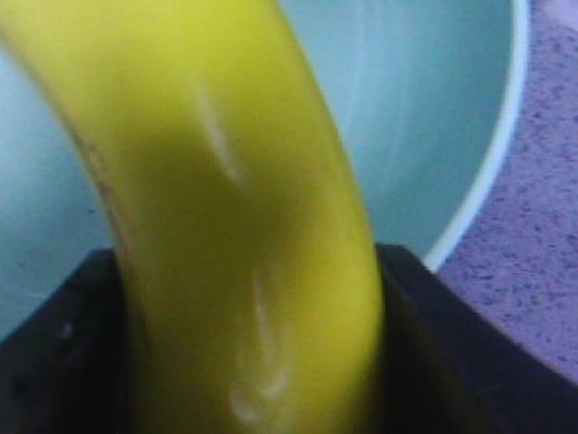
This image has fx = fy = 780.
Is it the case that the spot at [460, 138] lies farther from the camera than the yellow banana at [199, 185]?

yes

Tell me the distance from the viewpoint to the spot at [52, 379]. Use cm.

7.7 cm

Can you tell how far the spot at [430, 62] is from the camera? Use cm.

21.0 cm

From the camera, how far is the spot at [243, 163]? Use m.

0.083 m

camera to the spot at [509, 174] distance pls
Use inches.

11.0 in

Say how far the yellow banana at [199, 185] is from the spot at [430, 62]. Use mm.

141 mm

